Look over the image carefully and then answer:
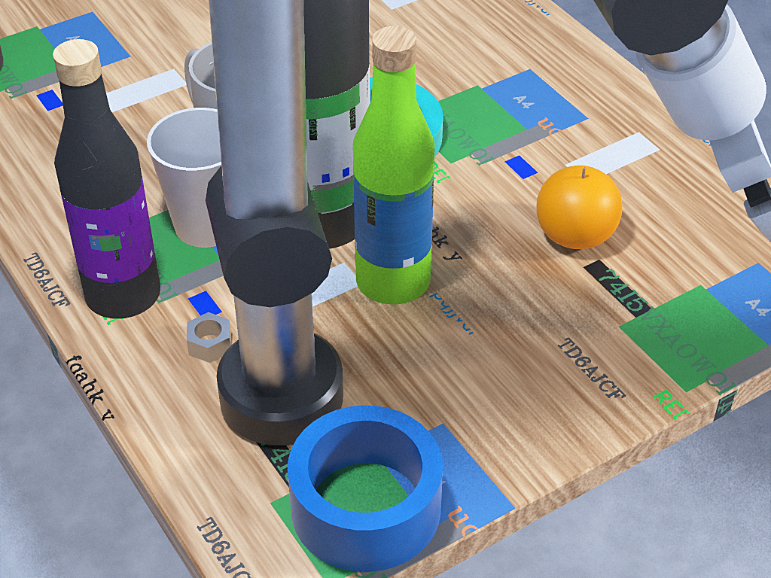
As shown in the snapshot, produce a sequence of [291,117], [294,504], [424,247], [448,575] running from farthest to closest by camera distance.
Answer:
1. [448,575]
2. [424,247]
3. [294,504]
4. [291,117]

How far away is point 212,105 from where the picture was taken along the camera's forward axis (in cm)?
111.0

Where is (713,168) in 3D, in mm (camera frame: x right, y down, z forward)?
(285, -105, 1200)

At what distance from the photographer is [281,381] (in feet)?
3.161

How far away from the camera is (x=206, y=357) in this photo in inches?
40.96

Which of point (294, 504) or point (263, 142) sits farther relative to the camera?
point (294, 504)

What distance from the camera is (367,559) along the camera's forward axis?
2.967ft

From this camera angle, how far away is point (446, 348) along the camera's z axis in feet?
3.457

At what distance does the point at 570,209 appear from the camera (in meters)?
1.086

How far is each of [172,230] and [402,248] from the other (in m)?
0.216

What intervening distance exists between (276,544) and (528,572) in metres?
0.743

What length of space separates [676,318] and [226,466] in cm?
36.8

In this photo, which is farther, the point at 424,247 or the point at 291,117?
the point at 424,247

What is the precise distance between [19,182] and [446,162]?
369 mm

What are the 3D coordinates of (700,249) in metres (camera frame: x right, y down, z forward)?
(0.258, -0.032, 1.129)

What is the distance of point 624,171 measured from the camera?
1.196 metres

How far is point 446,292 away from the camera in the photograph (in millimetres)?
1095

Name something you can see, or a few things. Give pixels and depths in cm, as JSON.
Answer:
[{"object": "bottle", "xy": [102, 191], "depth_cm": 98.2}]
